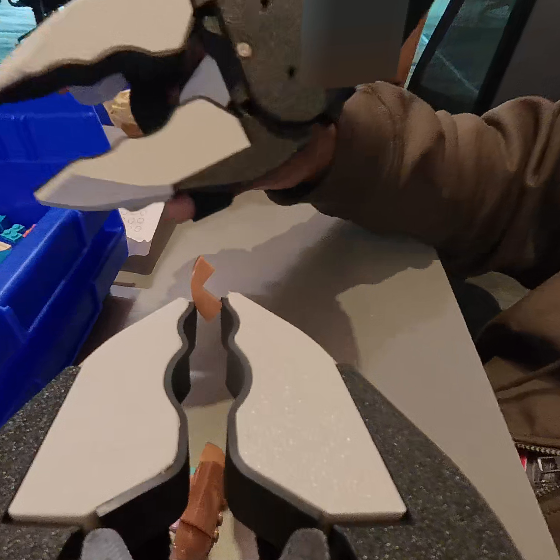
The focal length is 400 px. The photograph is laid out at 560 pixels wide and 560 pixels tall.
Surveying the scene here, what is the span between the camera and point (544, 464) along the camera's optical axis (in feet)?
0.844

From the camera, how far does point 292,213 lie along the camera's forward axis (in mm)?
423

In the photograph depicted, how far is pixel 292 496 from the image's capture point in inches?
2.48

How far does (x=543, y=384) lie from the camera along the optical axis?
0.976 feet

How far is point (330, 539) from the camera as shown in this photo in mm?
60

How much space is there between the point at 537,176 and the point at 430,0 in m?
0.274

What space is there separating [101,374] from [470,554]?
7.5 centimetres

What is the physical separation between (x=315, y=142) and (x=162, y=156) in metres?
0.115

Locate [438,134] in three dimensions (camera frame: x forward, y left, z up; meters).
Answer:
(0.340, -0.110, 0.104)

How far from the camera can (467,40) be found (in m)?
1.427

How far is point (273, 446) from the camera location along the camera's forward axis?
7.2cm

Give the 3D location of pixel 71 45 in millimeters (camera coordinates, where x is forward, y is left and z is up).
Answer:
(154, 83, 90)

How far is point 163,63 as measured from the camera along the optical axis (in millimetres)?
175

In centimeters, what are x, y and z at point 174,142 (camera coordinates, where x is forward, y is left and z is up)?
(16.8, 4.7, 5.6)

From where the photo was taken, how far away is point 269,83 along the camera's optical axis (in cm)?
18.4
